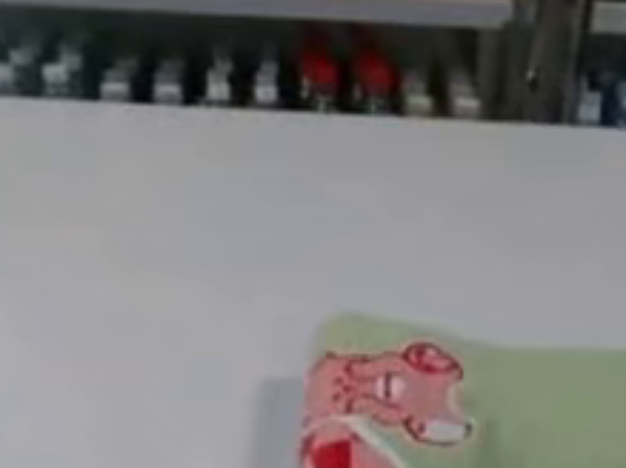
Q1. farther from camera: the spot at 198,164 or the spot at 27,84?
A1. The spot at 27,84

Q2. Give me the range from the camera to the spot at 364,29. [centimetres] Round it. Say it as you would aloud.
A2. One hundred fifty-four centimetres

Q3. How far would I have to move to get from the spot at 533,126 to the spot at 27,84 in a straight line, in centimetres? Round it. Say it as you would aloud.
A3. Ninety-eight centimetres

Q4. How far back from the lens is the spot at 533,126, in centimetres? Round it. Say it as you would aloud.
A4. Fifty-five centimetres

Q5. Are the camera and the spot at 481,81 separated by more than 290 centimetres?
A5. No

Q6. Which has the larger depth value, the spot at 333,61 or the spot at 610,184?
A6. The spot at 333,61

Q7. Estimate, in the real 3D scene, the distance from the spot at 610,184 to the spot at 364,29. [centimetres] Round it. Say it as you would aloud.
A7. One hundred eleven centimetres

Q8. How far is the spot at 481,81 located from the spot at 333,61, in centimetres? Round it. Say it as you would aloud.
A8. Twenty-four centimetres

